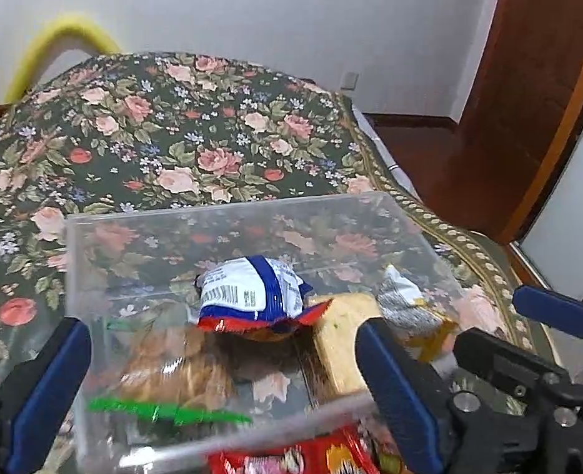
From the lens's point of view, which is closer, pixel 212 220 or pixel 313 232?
pixel 212 220

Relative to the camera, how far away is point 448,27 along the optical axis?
1.774 m

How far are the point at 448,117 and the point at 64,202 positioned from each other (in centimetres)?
238.3

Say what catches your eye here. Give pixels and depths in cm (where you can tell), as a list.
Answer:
- silver-yellow packet (404,299): 27.0 cm
- floral cloth (160,141): 50.6 cm
- clear plastic bin (224,210)
- pale yellow block (340,340): 24.7 cm
- blue-and-white snack bag (255,293): 22.2 cm

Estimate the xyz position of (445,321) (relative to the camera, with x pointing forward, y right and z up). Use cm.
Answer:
(24.8, 10.8, -5.8)

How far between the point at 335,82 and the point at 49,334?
1.792m

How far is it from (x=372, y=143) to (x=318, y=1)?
112.6cm

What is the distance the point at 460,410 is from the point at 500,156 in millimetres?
2232

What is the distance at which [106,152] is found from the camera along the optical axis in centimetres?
45.5

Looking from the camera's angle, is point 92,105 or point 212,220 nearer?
point 212,220

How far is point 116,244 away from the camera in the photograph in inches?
9.34

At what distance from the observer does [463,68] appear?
6.639 feet

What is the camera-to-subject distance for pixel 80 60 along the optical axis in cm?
117.6

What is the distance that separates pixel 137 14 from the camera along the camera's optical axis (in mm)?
1175

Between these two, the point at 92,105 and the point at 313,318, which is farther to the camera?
the point at 92,105

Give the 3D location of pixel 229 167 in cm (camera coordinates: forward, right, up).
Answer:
(51.4, -8.3, 9.5)

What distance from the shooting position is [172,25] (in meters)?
1.266

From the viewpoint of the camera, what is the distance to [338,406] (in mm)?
178
